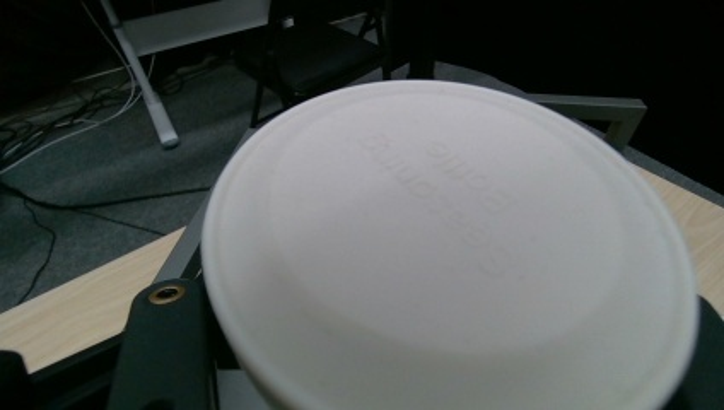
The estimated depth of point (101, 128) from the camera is 1.98m.
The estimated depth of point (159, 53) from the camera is 2.28m.
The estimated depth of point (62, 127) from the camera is 2.00m.
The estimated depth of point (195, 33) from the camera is 2.16m.
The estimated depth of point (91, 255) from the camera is 1.34m.
